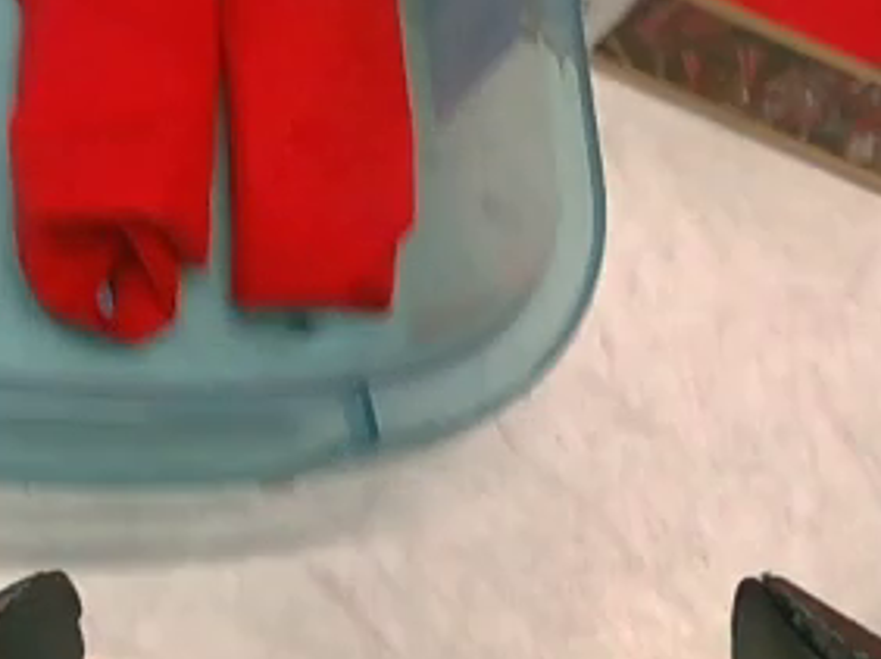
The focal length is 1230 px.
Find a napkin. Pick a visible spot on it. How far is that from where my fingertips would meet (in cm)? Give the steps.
Where the fingertips would meet: pixel (408, 599), depth ≈ 14.9 cm
Napkin: pixel (320, 117), depth ≈ 36.8 cm
Ahead = object depth - fingertip depth = 36.8 - 14.9 = 21.9 cm
Right of the fingertips ≈ -3.4 cm
Down from the fingertips ≈ -11.9 cm
Distance = √(ahead² + right² + down²) = √(21.9² + (-3.4)² + (-11.9)²) = 25.2 cm
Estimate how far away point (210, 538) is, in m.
0.346
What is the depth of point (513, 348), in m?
0.303
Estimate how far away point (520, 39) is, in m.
0.351
